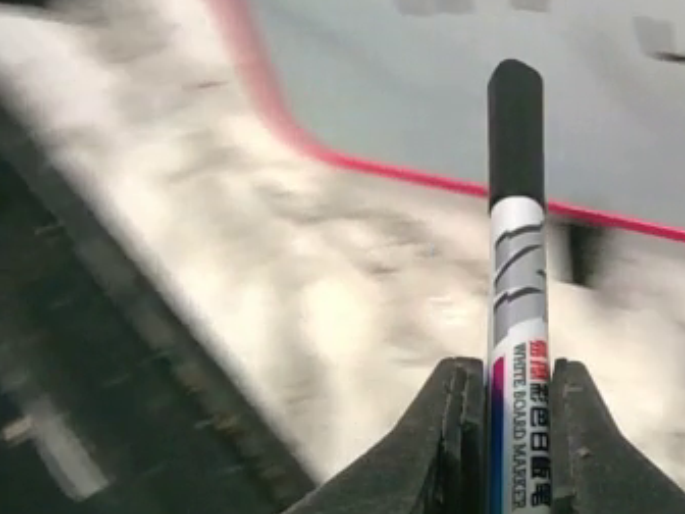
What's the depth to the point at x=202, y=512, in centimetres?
41.1 centimetres
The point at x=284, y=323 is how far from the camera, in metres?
0.396 metres
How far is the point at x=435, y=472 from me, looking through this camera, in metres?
0.094 metres
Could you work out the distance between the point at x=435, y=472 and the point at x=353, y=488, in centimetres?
0.9 centimetres
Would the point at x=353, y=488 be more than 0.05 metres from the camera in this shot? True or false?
True
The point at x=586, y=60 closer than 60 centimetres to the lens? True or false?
True
